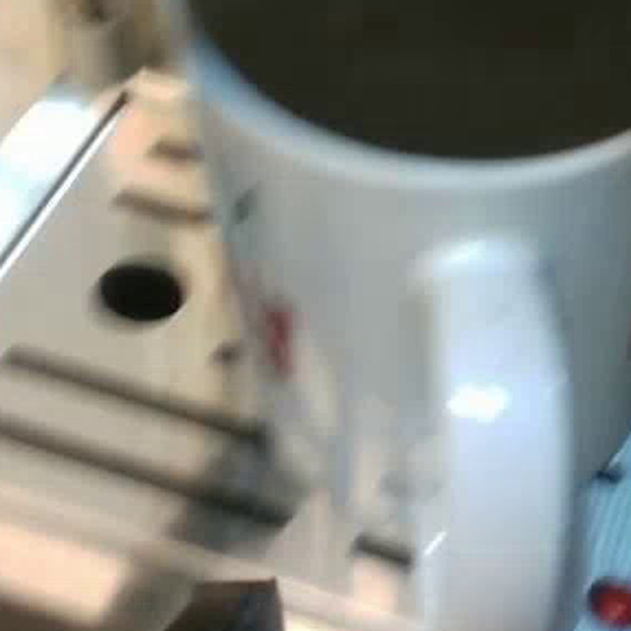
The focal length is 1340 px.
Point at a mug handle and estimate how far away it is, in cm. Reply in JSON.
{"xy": [500, 383], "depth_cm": 16.8}
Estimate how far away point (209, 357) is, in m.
0.265
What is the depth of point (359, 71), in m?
0.182
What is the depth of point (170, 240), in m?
0.283
